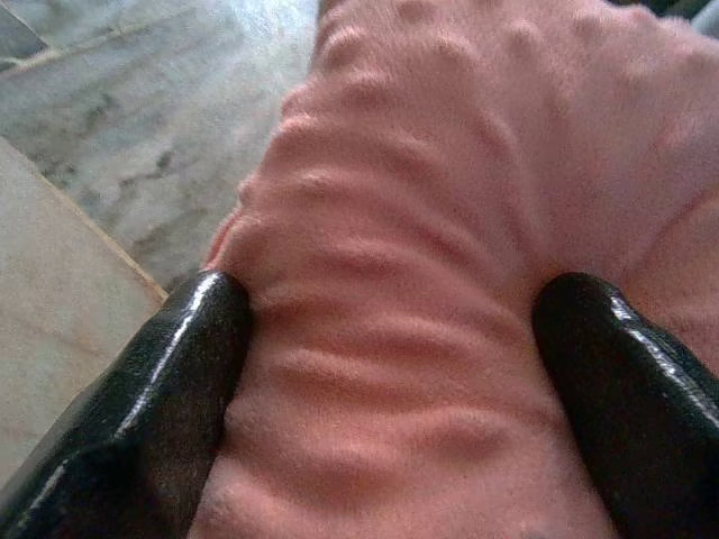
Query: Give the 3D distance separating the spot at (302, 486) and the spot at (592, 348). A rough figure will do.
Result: 2 in
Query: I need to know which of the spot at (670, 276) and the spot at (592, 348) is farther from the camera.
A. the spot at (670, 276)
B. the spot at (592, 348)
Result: A
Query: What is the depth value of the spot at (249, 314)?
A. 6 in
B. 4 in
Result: B
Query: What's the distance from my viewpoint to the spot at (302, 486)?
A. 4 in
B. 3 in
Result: B
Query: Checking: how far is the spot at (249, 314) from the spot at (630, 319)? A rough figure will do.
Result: 3 in
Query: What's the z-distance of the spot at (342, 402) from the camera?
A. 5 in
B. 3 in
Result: B
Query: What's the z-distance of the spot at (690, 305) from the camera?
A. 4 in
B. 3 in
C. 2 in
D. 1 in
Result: A
